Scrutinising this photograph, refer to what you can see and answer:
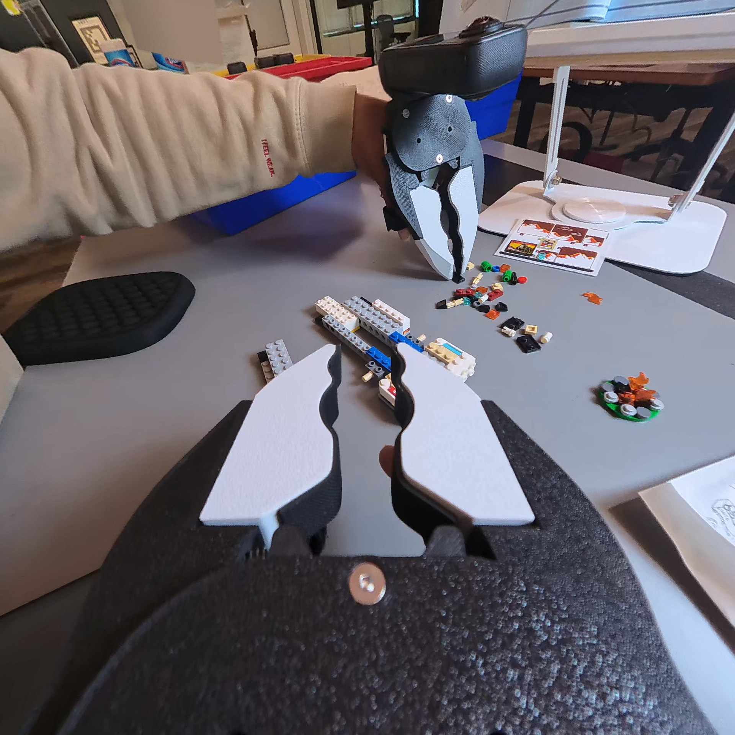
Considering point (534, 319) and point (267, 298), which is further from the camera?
point (267, 298)

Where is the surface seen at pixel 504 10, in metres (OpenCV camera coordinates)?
(0.124, -0.321, 0.278)

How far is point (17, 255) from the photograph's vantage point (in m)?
2.54

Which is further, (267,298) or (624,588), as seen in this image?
(267,298)

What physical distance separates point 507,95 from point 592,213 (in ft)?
1.31

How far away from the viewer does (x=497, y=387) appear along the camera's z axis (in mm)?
223

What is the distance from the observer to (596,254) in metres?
0.31

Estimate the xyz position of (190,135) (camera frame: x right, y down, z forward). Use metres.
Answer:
(-0.156, -0.205, 0.272)

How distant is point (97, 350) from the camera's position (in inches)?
11.52

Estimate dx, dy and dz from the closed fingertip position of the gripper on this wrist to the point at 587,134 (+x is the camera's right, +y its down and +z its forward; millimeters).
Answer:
(1211, -1270, 1550)

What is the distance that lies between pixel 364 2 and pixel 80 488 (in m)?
4.06

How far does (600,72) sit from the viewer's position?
1.29 metres

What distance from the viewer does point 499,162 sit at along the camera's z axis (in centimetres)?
52.2

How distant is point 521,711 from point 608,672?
0.01 metres

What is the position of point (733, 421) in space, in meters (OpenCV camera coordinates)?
(0.223, 0.033, 0.188)

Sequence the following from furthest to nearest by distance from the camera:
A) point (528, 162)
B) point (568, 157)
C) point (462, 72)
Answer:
point (568, 157) > point (528, 162) > point (462, 72)

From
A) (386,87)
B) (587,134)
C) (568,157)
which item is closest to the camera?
(386,87)

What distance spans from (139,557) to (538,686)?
66 mm

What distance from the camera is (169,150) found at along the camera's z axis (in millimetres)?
274

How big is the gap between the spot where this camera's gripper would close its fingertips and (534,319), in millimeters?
191

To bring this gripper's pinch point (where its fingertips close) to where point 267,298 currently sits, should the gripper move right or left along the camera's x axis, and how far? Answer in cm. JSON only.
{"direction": "left", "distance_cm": 10.8}

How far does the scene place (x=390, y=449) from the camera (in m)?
0.20

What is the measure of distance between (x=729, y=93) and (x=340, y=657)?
2083 mm

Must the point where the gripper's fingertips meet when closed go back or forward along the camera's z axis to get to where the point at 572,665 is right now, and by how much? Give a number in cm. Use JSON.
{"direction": "back", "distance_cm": 10.3}

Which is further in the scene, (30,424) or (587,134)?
(587,134)

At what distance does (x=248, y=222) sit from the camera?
45.8 centimetres

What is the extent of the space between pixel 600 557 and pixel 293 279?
34.9 cm
